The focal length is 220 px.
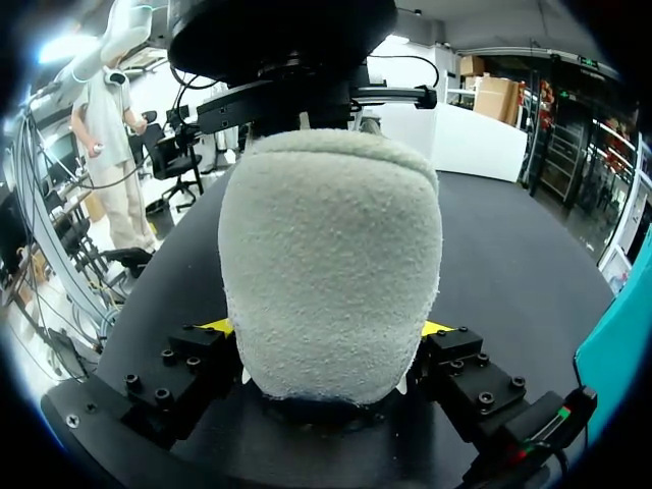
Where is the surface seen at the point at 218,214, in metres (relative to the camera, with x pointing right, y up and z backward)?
(-0.138, 0.033, -0.247)

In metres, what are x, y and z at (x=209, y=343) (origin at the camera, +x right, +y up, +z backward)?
(-0.041, -0.036, -0.061)

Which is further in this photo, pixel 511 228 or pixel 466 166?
pixel 466 166

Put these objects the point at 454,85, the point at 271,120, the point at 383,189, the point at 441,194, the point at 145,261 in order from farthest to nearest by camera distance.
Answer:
the point at 454,85
the point at 145,261
the point at 441,194
the point at 271,120
the point at 383,189

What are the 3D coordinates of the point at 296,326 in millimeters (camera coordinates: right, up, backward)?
(-8, -23, -54)

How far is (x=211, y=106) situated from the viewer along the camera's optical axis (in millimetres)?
84

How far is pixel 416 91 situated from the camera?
0.315ft

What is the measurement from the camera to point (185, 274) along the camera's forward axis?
164 mm

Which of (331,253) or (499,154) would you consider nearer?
(331,253)

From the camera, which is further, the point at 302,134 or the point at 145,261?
the point at 145,261

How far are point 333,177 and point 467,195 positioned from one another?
1.146ft

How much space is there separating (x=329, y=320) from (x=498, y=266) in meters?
0.211

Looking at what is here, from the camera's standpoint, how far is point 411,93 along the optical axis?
0.096 m

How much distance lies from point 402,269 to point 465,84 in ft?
17.707

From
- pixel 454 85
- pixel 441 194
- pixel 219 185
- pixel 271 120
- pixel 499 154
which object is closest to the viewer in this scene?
pixel 271 120

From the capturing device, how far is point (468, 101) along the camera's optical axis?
3.015 meters

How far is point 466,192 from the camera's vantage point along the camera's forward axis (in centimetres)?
31.1

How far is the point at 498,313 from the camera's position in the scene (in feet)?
0.418

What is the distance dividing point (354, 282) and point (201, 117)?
0.111m

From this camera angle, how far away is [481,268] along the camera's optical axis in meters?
0.170

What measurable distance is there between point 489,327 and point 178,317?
0.236m

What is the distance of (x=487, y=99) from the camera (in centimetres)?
203.6

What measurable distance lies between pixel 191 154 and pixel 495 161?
205.5 centimetres
